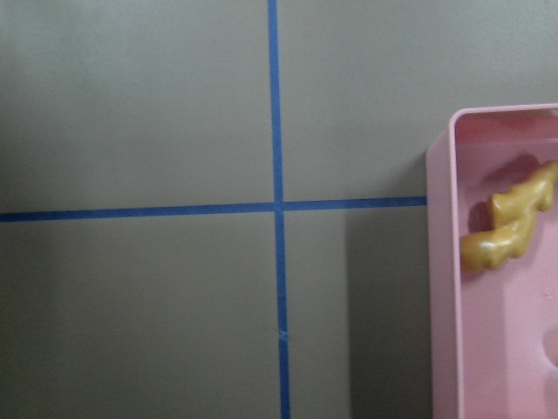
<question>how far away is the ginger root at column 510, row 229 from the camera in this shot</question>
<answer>Approximately 38.0 cm.</answer>
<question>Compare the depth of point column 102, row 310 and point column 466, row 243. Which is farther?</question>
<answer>Point column 102, row 310.</answer>
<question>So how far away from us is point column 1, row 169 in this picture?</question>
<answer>Approximately 45.6 cm.</answer>
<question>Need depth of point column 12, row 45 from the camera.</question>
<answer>Approximately 45.9 cm.</answer>
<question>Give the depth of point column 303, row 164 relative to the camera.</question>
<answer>Approximately 42.7 cm.</answer>
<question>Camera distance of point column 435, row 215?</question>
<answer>Approximately 38.0 cm.</answer>
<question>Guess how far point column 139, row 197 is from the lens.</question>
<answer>Approximately 44.1 cm.</answer>
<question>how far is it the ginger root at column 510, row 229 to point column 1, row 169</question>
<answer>Approximately 54.0 cm.</answer>
